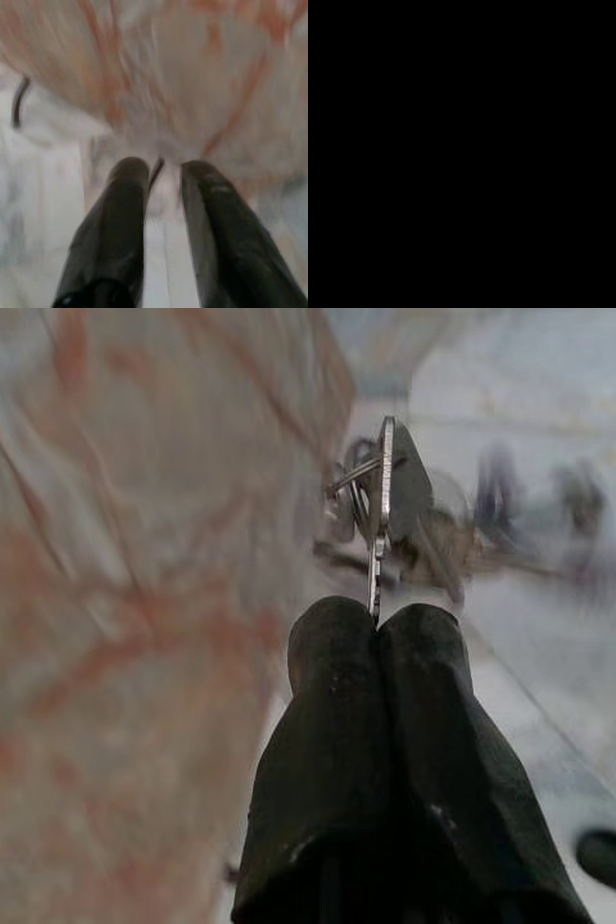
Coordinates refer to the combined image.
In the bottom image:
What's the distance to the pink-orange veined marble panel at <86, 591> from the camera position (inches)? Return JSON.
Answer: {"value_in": 14.2}
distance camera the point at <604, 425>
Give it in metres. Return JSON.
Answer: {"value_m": 0.780}
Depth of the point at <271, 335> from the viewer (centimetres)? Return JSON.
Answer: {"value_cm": 50.0}
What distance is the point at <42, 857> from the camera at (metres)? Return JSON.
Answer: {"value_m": 0.361}
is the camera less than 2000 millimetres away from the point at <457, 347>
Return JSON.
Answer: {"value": true}
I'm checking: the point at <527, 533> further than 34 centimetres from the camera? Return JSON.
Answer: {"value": true}
